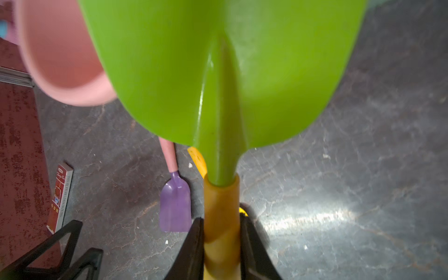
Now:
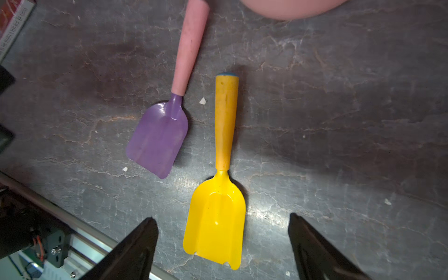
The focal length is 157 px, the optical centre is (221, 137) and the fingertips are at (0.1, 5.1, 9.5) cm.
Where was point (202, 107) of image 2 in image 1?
[192, 169]
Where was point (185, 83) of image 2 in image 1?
[175, 161]
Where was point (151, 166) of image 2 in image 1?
[180, 227]
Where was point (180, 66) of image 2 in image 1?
[166, 155]
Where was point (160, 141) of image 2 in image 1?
[178, 207]
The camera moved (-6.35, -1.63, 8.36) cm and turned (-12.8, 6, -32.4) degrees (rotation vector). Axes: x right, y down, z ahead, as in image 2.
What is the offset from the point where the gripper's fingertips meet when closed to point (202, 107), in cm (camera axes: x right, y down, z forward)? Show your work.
Same point in image 1: (192, 169)
Lens distortion: small
Without the rotation = (192, 169) rotated by (12.8, -6, 32.4) degrees = (172, 110)
Parallax in x = 172 - 202 = -30 px
Pixels from centre = 172 - 221 = -49 px
Depth = (focal length * move right - pixels from centre * move ahead) / parallax = (157 * (-6.35) - (-49) * 8.36) / (-30) = (-996.95 - (-409.64)) / (-30) = -587.31 / (-30) = 19.6 cm
Right of the camera ~ -2.3 cm
Down from the camera ~ -3.5 cm
From the fingertips = (right, down, depth) - fingertips = (-2.3, -3.5, 19.6) - (0.1, 5.1, 9.5) = (-2.4, -8.6, 10.1) cm
Between the fingers? no
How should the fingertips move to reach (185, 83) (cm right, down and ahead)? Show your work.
Same point in image 1: (175, 161)
Lens distortion: small
Without the rotation = (175, 161) rotated by (12.8, -6, 32.4) degrees = (161, 93)
Parallax in x = 161 - 185 = -24 px
Pixels from centre = 161 - 221 = -60 px
Depth = (focal length * move right - pixels from centre * move ahead) / parallax = (157 * (-6.35) - (-60) * 8.36) / (-24) = (-996.95 - (-501.6)) / (-24) = -495.35 / (-24) = 20.6 cm
Right of the camera ~ -4.6 cm
Down from the camera ~ -6.6 cm
From the fingertips = (right, down, depth) - fingertips = (-4.6, -6.6, 20.6) - (0.1, 5.1, 9.5) = (-4.7, -11.7, 11.1) cm
Between the fingers? no
